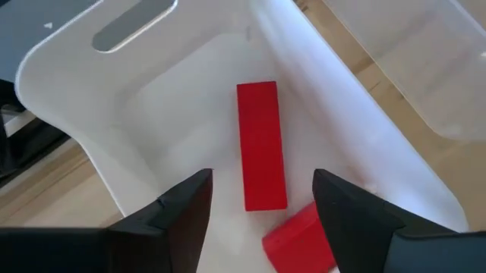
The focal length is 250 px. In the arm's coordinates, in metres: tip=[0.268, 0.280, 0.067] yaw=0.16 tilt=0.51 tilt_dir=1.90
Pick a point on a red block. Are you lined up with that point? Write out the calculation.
Red block: pixel (260, 139)
Where the gripper would land: (268, 179)
Offset right in the picture ≈ -0.006 m
Offset up in the picture ≈ 0.028 m
Picture right, in the arm's axes = (cos(yaw), sin(yaw)) = (cos(0.16), sin(0.16)) = (0.987, 0.159)
Picture up, in the arm's axes = (-sin(yaw), cos(yaw)) = (-0.159, 0.987)
Move = offset right * picture right + offset up * picture up = -0.006 * (0.987, 0.159) + 0.028 * (-0.159, 0.987) = (-0.010, 0.027) m
Goal = tip + move = (0.268, 0.280) + (-0.010, 0.027) = (0.258, 0.307) m
Length of the move = sqrt((-0.010)^2 + 0.027^2) = 0.029 m
Lined up (within 0.02 m)? 0.029 >= 0.02, so no
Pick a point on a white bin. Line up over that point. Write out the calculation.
White bin: pixel (139, 98)
Where the gripper would land: (268, 179)
Offset right in the picture ≈ -0.103 m
Offset up in the picture ≈ 0.064 m
Picture right, in the arm's axes = (cos(yaw), sin(yaw)) = (cos(0.16), sin(0.16)) = (0.987, 0.159)
Picture up, in the arm's axes = (-sin(yaw), cos(yaw)) = (-0.159, 0.987)
Move = offset right * picture right + offset up * picture up = -0.103 * (0.987, 0.159) + 0.064 * (-0.159, 0.987) = (-0.112, 0.047) m
Goal = tip + move = (0.268, 0.280) + (-0.112, 0.047) = (0.156, 0.327) m
Length of the move = sqrt((-0.112)^2 + 0.047^2) = 0.121 m
Lined up before the move (within 0.02 m)? 0.121 >= 0.02, so no
